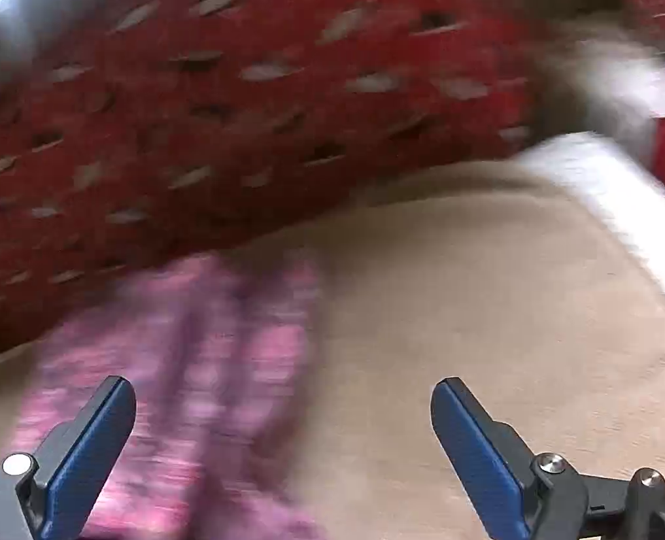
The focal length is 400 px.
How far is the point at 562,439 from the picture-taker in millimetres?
140

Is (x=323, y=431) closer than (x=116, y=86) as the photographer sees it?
Yes

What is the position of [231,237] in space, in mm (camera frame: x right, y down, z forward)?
(-107, -34, 417)

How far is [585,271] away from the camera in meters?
0.190

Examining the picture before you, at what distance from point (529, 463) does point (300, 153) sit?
1.108 feet

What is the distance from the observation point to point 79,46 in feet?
0.898

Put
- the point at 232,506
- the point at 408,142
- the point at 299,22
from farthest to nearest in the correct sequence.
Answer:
the point at 408,142, the point at 299,22, the point at 232,506

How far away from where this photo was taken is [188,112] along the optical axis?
33.0 cm

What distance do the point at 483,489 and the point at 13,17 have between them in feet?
1.521

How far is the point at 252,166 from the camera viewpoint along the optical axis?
37.0 cm

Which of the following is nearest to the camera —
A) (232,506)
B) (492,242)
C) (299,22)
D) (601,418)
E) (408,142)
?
(601,418)

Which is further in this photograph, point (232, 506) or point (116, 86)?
point (116, 86)

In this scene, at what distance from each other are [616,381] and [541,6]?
650 mm

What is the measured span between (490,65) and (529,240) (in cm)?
20.6

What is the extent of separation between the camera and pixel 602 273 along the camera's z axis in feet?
0.604

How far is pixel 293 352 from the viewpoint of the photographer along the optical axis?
233mm

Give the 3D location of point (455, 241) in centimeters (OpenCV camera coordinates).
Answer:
(7.8, -1.8, 24.7)

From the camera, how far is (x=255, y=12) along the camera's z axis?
0.933ft

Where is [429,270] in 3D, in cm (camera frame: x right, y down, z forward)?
(5.9, 0.0, 23.8)

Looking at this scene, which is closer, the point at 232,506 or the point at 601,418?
the point at 601,418

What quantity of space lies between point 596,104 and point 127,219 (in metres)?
0.550

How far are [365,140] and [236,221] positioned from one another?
6.13 inches

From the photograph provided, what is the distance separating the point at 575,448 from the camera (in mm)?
135
